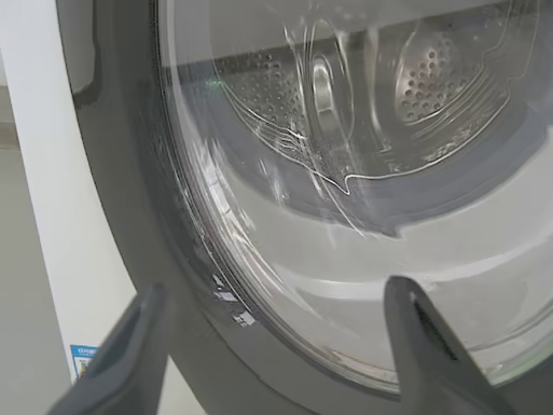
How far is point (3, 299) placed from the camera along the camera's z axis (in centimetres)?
80.0

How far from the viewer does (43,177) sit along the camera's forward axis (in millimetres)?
452

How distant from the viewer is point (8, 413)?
0.63m

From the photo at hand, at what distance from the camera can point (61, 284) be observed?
511mm

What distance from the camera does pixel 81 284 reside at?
51.0cm
